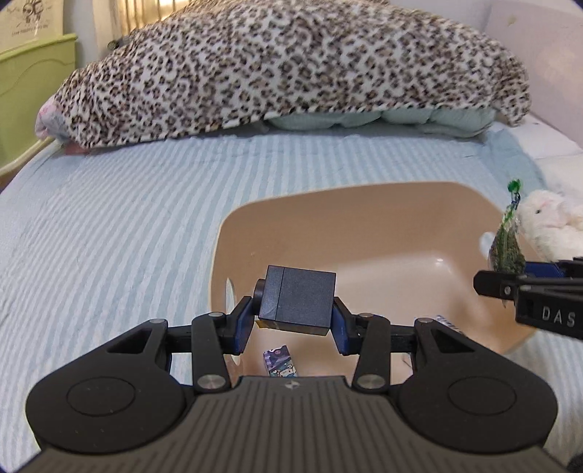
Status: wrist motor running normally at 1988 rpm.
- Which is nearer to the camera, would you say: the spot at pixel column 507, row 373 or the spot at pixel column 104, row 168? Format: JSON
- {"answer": "spot at pixel column 507, row 373"}
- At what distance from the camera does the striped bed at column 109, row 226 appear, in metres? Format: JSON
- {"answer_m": 0.378}
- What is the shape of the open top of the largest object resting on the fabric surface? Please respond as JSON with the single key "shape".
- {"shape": "rounded rectangle"}
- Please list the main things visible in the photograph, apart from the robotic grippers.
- Bed, tan bin, spotted cushion, small dark box
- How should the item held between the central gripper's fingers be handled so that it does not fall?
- Grip it firmly on opposite sides
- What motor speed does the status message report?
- 1988 rpm
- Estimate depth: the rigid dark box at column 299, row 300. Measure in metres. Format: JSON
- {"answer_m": 0.130}
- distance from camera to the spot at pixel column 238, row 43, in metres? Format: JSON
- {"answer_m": 0.475}
